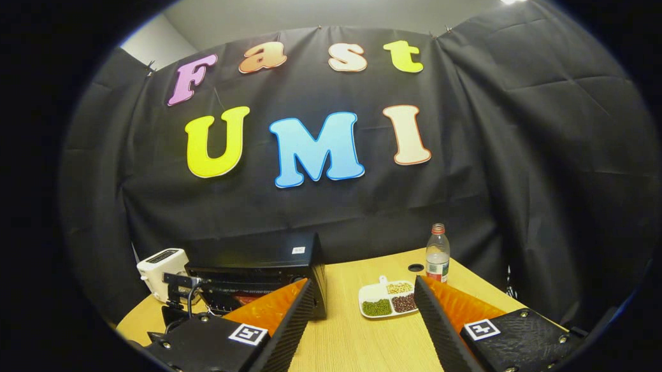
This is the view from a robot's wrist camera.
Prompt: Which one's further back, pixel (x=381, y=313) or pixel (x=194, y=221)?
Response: pixel (x=194, y=221)

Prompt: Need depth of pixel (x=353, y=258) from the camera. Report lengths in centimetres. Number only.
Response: 71.7

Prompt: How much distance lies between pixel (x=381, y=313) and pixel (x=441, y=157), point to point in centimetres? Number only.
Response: 68.2

